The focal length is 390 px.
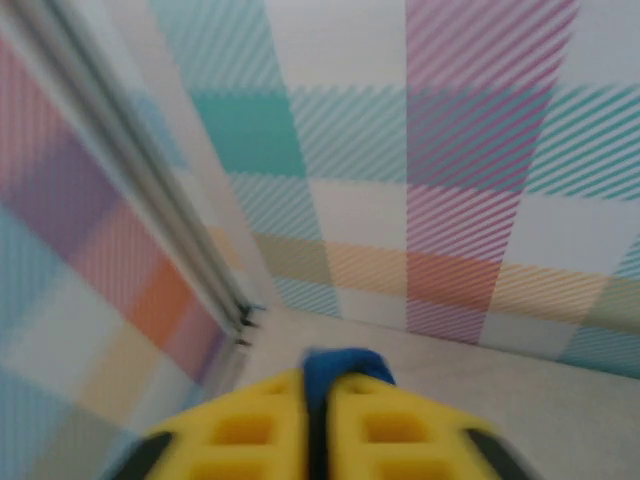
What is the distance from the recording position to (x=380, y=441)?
0.238ft

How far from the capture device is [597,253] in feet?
1.050

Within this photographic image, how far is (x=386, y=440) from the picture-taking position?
73 millimetres

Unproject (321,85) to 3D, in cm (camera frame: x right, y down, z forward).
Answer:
(0.5, -11.1, 27.8)

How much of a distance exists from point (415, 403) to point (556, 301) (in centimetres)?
37.8

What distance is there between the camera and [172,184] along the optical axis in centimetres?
41.1

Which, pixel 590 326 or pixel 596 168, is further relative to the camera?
pixel 590 326

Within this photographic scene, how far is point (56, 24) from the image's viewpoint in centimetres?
27.7

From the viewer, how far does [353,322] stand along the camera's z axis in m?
0.532

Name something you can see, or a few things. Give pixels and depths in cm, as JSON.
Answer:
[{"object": "t-shirt", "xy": [340, 363], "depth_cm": 8.3}, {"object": "metal post", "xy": [150, 201], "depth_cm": 40.7}]

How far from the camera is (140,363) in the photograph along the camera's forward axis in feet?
1.440

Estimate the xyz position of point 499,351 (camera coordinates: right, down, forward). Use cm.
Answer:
(22.4, 13.3, 47.2)

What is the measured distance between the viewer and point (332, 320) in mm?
540

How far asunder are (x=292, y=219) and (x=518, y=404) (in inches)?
12.69

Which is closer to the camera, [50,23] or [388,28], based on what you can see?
[388,28]

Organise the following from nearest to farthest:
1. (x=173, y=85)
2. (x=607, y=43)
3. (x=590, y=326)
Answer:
1. (x=607, y=43)
2. (x=173, y=85)
3. (x=590, y=326)

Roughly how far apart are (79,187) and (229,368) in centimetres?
31.7

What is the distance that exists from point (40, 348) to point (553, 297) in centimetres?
46.4
